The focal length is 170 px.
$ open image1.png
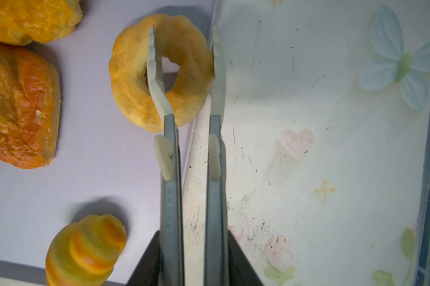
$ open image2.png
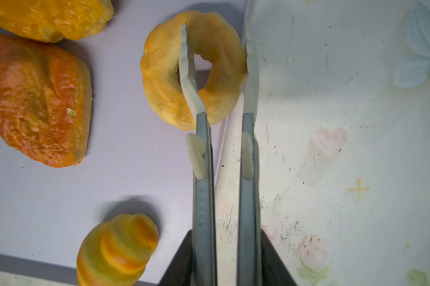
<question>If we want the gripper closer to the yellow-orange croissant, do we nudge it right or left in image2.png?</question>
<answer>Left</answer>
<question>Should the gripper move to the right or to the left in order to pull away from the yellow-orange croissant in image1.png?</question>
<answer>Right</answer>
